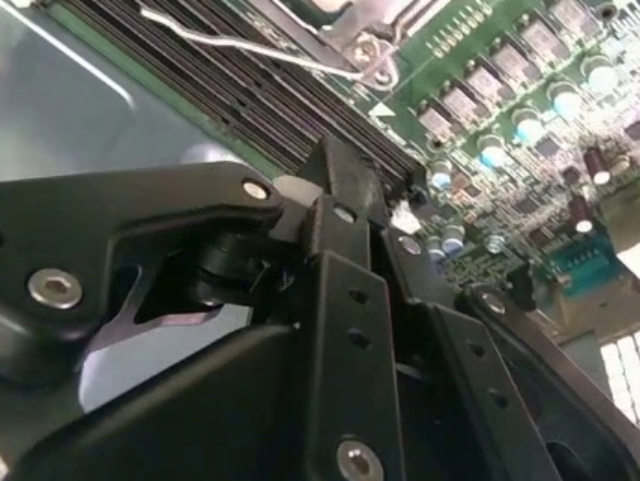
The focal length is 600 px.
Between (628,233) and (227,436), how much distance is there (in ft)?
0.58

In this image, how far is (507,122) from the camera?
204 millimetres

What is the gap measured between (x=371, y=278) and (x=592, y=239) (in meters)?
0.16

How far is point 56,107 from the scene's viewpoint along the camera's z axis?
18.5 centimetres

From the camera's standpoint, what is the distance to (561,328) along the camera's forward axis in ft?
0.77

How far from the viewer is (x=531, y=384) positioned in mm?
107

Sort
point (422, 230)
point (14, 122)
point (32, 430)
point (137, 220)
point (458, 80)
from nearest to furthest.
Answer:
point (32, 430) < point (137, 220) < point (14, 122) < point (458, 80) < point (422, 230)

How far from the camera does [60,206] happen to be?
0.08 metres

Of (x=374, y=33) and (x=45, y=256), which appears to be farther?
(x=374, y=33)

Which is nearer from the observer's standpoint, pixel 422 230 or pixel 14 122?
pixel 14 122

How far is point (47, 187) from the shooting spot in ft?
0.27

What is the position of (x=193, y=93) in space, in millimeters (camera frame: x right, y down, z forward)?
(-46, -53, 211)

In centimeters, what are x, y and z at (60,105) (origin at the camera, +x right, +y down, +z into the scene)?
(-8.4, -4.4, 18.7)

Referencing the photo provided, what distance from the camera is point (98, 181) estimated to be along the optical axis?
9.0cm

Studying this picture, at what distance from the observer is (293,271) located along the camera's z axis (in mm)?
107

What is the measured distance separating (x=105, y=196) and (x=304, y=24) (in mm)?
117

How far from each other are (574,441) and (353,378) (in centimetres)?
4.6

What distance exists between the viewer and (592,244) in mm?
231

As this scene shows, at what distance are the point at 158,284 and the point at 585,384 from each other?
77 millimetres

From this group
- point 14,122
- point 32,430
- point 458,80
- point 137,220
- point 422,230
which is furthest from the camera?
point 422,230

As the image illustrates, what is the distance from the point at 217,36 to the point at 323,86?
0.131ft

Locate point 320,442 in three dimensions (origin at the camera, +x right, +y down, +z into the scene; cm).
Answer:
(0.0, 2.1, 6.4)

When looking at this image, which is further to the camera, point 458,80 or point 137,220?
point 458,80
